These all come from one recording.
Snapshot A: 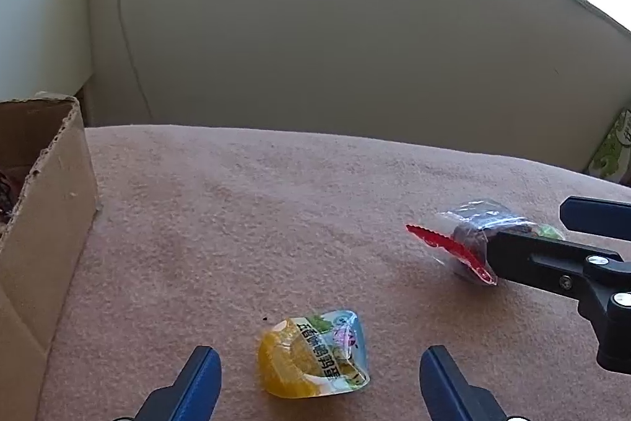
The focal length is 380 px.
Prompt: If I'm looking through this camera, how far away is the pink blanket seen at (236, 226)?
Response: 188 millimetres

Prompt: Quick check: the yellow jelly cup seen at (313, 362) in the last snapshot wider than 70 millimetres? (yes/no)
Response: no

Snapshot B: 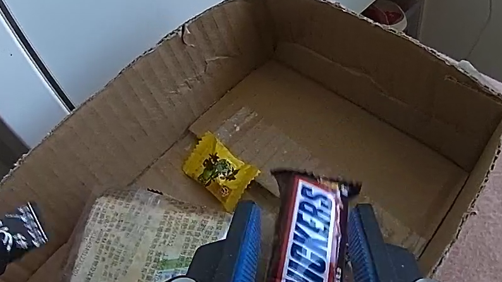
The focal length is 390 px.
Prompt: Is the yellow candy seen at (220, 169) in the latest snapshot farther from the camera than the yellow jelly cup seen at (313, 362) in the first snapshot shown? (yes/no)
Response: yes

